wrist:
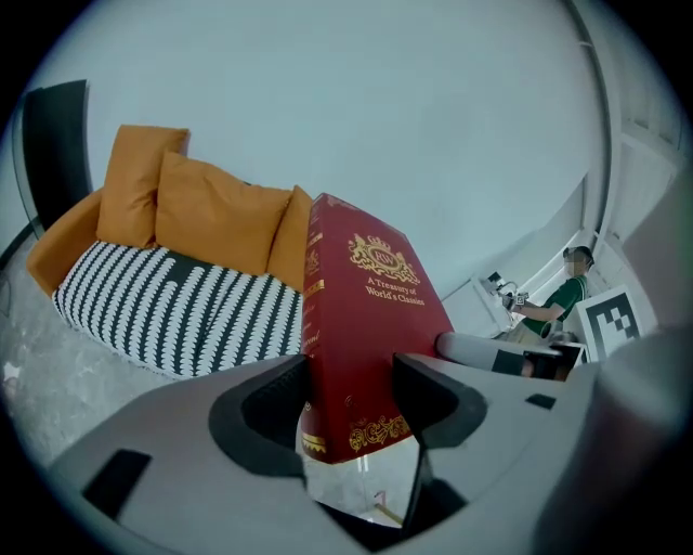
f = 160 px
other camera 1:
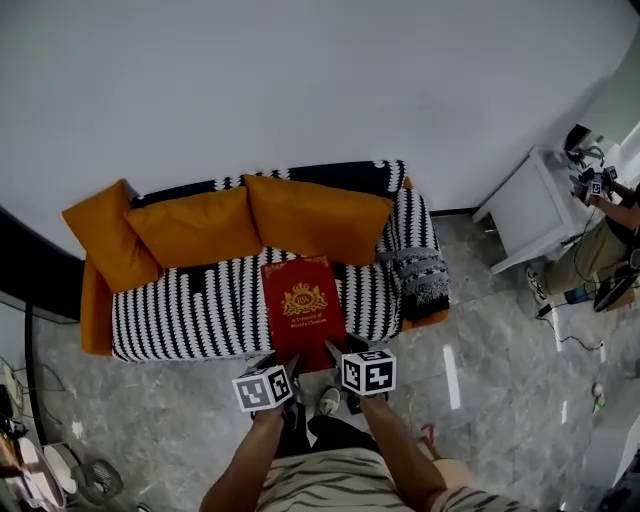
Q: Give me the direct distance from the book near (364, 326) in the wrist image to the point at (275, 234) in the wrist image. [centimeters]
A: 59.4
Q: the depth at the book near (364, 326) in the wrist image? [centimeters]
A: 10.5
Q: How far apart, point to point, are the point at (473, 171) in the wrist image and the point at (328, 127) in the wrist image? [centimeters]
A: 70.3
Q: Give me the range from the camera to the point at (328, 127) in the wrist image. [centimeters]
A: 47.2
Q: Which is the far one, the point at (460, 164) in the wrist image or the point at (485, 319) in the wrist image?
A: point at (485, 319) in the wrist image
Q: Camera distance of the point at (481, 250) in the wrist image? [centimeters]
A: 100.2
